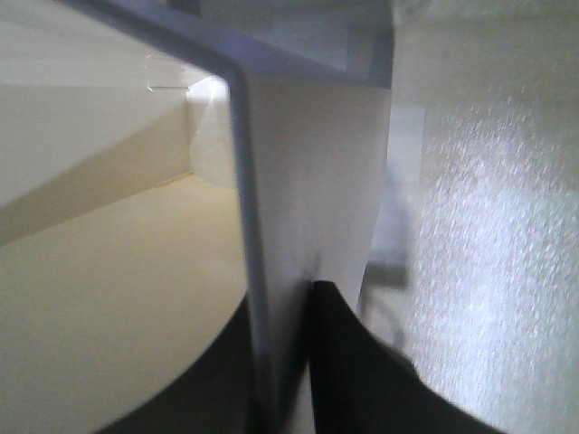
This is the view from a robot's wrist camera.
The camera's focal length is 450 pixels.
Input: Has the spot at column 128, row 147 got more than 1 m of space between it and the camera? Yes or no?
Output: No
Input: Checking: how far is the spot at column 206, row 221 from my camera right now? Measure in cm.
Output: 38.5 cm
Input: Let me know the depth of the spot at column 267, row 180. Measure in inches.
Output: 3.6 in
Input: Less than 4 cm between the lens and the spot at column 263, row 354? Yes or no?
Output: No
